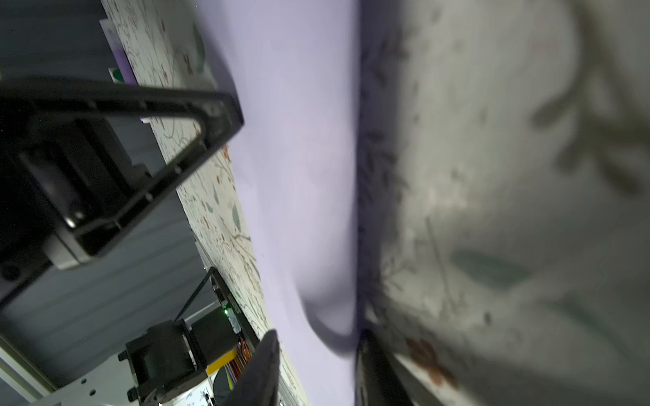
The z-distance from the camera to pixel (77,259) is 8.4 cm.
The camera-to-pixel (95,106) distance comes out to 8.5 cm.
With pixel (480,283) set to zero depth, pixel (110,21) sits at 30.6 cm.
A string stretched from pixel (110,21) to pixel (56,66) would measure 15.3 cm.
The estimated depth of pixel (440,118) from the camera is 4.6 cm.
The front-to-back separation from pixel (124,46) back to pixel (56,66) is 6.9 cm.
